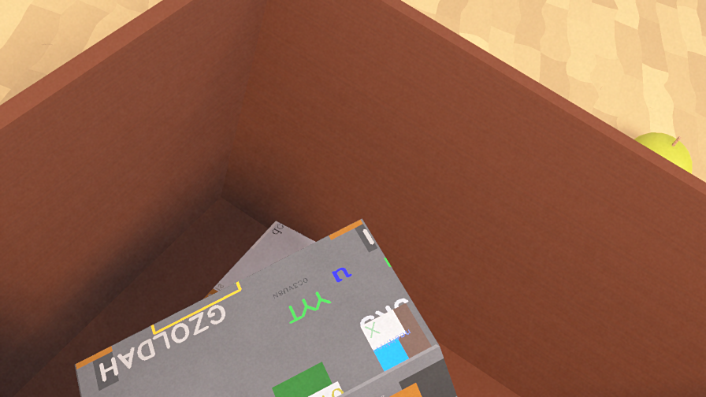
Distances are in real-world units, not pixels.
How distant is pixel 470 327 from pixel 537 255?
89 millimetres

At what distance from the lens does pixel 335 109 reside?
1.572 ft

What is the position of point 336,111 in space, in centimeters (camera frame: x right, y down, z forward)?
(-1.0, -5.1, 48.0)

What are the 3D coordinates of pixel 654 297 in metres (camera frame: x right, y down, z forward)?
(0.163, 0.054, 0.443)

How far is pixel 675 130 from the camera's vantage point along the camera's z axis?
2.603 ft

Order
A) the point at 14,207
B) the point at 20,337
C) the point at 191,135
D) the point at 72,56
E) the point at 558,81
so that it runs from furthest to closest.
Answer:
1. the point at 558,81
2. the point at 72,56
3. the point at 191,135
4. the point at 20,337
5. the point at 14,207

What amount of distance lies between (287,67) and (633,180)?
20.3cm

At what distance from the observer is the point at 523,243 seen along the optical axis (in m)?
0.467

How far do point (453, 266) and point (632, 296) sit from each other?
10.9 centimetres

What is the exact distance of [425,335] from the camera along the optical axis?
10.89 inches

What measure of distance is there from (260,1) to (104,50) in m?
0.127

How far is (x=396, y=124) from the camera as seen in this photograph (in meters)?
0.462

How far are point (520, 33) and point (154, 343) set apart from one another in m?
0.615

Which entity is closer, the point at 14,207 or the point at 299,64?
the point at 14,207

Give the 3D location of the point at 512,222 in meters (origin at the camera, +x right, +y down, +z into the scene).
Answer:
(0.090, 0.014, 0.462)

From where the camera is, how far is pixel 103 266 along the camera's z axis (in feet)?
1.534

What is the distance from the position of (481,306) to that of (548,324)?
43 millimetres

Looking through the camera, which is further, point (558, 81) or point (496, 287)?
point (558, 81)

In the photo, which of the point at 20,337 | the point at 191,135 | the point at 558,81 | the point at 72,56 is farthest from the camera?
the point at 558,81

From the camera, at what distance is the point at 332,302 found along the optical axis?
0.970ft

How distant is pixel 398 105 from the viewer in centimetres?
45.4

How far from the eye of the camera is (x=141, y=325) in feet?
1.666

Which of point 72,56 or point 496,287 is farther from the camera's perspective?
point 72,56
